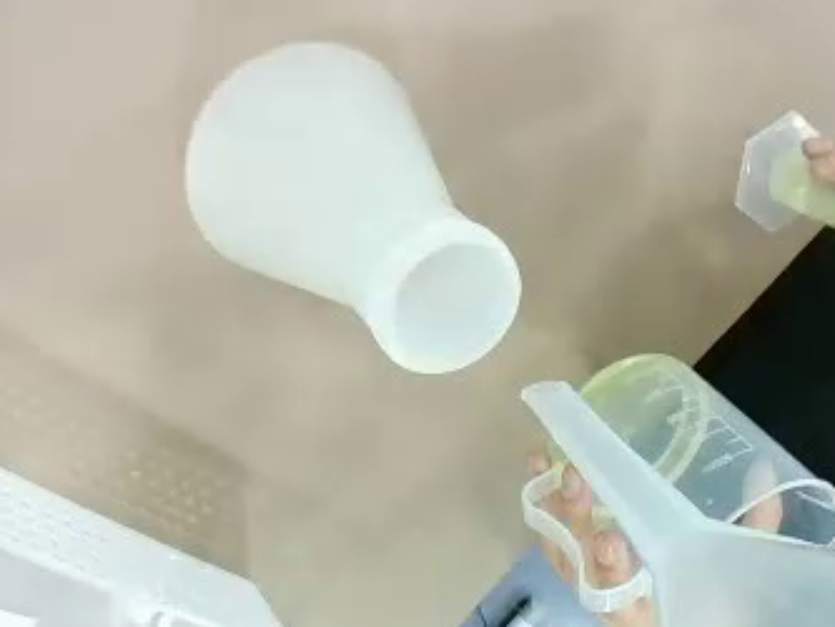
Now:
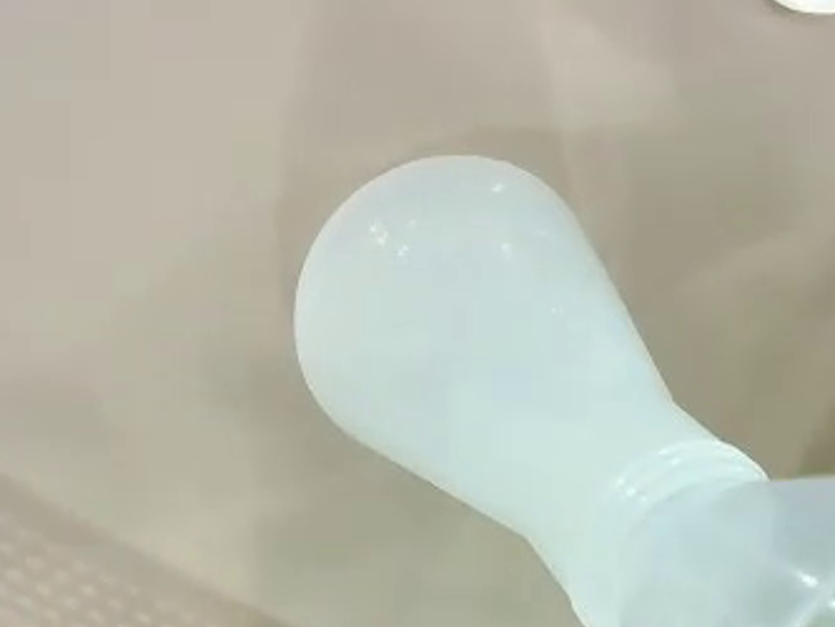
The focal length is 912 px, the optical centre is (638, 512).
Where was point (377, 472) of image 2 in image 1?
[243, 293]
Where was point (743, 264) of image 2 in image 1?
[541, 135]
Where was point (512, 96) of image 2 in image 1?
[360, 1]
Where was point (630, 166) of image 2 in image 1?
[450, 56]
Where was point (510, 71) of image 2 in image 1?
out of view
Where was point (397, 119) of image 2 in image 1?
[271, 18]
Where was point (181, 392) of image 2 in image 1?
[96, 226]
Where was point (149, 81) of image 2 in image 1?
out of view
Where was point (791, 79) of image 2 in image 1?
out of view
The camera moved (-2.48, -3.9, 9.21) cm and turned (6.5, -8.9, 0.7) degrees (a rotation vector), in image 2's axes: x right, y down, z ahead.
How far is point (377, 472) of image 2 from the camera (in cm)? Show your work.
Same point in image 1: (243, 293)
Lens distortion: too large to triangulate
Depth ≈ 32.6 cm
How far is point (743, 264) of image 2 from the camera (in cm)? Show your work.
Same point in image 1: (541, 135)
Lens distortion: too large to triangulate
Depth ≈ 36.0 cm
